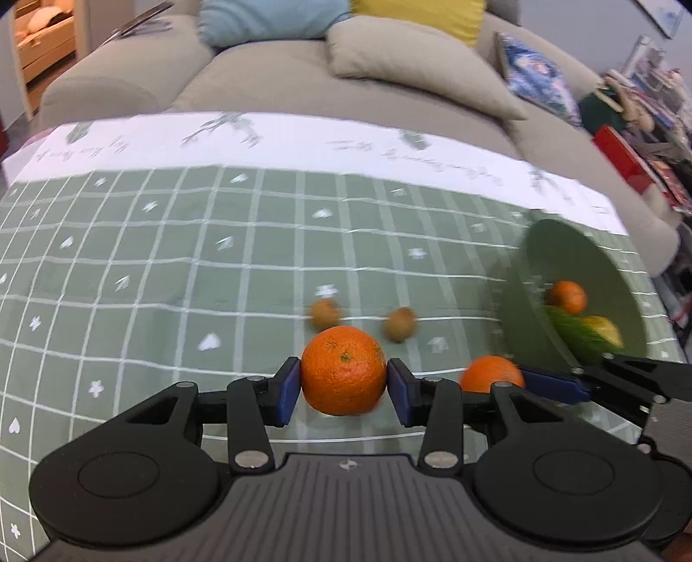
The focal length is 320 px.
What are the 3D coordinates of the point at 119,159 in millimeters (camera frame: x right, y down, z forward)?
(-306, -173, 327)

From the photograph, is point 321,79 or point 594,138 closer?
point 321,79

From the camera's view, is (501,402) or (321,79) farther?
(321,79)

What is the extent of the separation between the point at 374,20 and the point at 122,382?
35.77 inches

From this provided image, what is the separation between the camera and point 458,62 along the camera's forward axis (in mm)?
562

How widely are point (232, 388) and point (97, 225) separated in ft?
0.996

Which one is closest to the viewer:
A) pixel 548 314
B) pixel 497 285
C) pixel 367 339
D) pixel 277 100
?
pixel 367 339

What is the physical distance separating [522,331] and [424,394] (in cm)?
17.5

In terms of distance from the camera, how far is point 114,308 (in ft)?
0.736

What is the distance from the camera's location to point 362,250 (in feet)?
1.025

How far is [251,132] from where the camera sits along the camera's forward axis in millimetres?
399

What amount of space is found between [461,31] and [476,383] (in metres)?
1.084

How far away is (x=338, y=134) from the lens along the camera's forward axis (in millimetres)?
433

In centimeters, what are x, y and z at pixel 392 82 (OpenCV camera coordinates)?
(9.5, -43.3, 57.2)

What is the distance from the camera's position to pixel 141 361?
0.207m

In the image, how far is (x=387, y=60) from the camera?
1.706 feet

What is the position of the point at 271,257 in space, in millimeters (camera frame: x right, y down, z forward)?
(-69, -29, 287)

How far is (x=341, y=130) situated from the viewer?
0.442 meters

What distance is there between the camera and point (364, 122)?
1.557ft

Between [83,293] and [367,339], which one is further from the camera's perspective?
[83,293]

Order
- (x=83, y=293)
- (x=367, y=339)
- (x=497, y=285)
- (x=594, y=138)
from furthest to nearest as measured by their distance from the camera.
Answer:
(x=594, y=138) → (x=497, y=285) → (x=83, y=293) → (x=367, y=339)

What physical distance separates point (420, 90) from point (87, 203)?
640 millimetres
